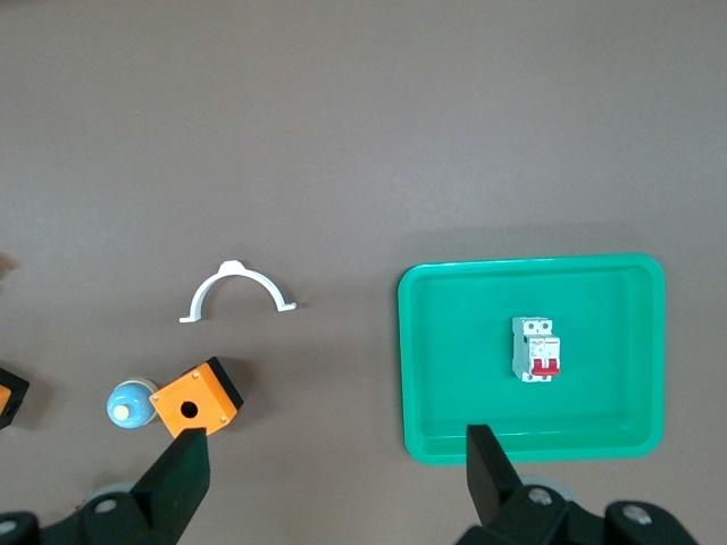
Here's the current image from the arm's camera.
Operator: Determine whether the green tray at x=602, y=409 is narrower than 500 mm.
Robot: Yes
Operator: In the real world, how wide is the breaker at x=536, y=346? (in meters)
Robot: Around 0.057 m
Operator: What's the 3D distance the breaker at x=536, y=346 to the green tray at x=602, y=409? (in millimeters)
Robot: Around 166 mm
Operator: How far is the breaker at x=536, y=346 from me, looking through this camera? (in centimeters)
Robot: Around 51.7 cm
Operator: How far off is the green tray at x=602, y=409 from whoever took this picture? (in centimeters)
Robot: Around 58.6 cm
